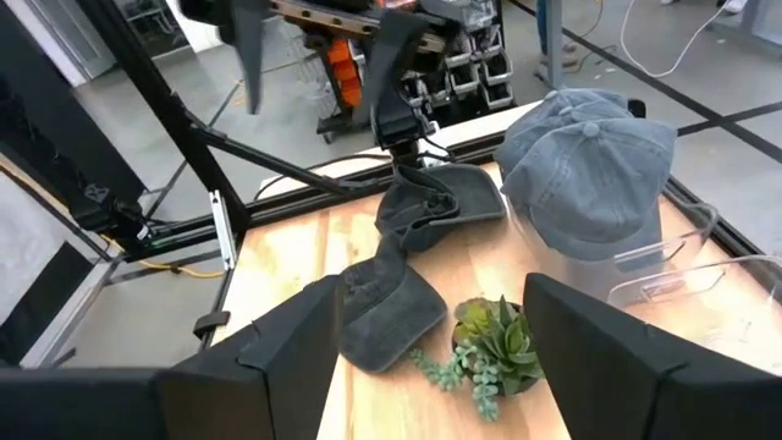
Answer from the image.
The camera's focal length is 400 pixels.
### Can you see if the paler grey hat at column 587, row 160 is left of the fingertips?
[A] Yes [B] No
B

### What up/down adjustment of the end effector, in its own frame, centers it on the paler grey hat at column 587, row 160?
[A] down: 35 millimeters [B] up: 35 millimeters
A

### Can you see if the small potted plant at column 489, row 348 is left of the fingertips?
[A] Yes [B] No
B

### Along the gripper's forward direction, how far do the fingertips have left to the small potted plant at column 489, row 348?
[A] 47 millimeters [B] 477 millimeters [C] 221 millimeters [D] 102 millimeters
C

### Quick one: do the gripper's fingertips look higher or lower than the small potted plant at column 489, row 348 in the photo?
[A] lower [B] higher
B

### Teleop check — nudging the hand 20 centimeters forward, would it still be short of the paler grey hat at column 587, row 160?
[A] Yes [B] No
A

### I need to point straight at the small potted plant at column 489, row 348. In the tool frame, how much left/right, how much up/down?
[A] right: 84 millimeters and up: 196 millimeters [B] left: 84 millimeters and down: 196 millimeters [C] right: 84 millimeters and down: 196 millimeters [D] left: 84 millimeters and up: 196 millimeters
C

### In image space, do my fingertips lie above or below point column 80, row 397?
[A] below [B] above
B

